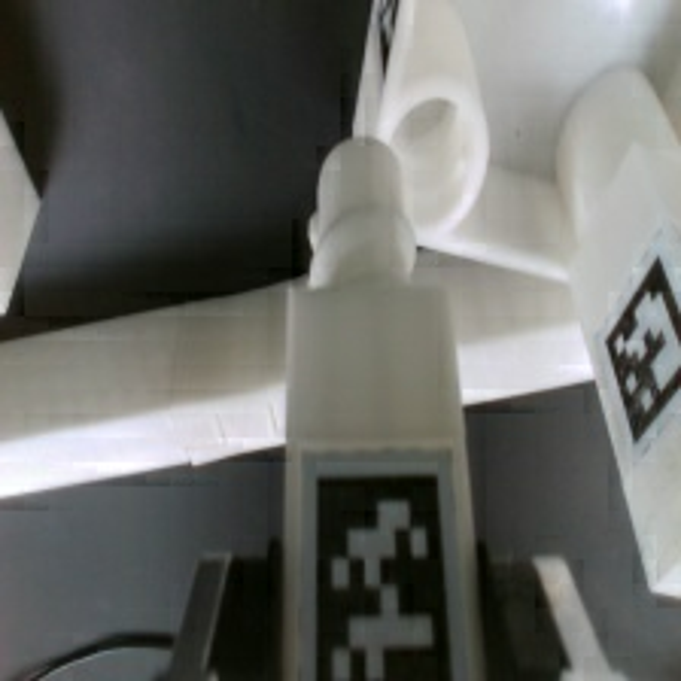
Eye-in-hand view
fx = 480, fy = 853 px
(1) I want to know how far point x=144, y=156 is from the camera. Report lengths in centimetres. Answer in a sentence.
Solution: From where the picture was taken, point x=144, y=156 is about 16.4 centimetres away.
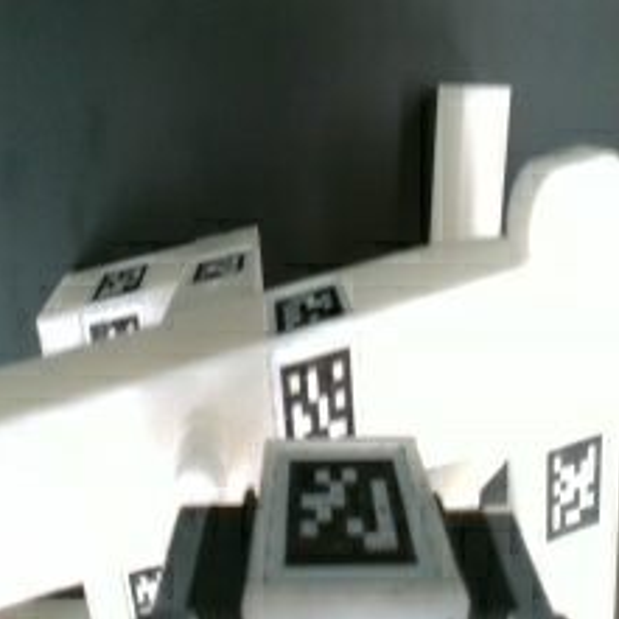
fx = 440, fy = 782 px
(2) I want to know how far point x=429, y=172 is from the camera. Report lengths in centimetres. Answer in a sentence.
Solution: From where the picture was taken, point x=429, y=172 is about 21.8 centimetres away.
